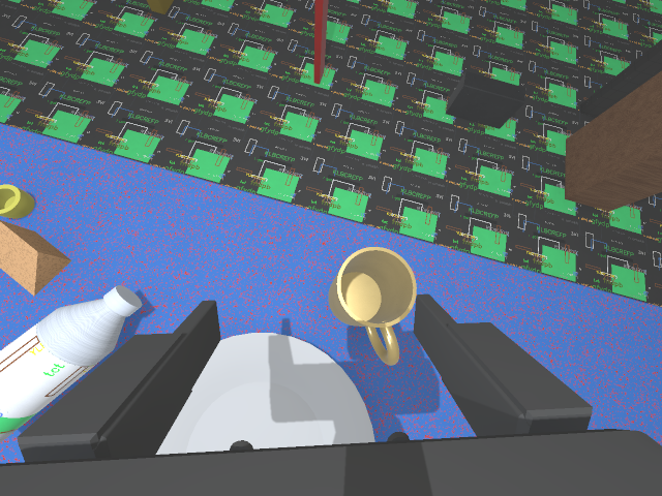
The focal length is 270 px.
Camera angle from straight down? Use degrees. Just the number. 16
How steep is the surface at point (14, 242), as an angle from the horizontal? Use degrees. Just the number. 38
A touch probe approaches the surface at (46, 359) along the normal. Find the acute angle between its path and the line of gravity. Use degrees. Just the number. 24
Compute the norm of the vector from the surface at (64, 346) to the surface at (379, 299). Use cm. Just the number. 30
